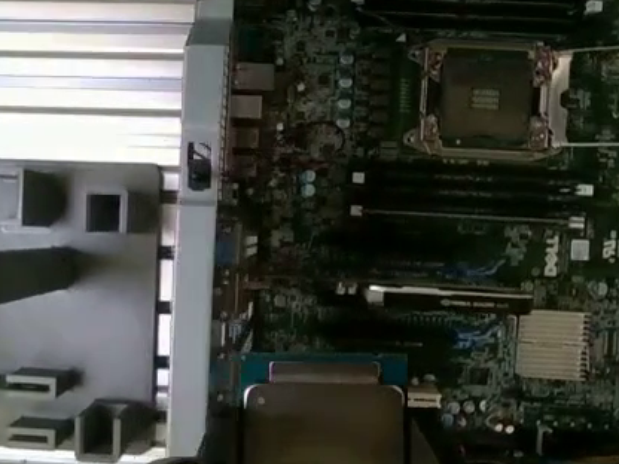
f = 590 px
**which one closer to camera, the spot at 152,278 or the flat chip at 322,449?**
flat chip at 322,449

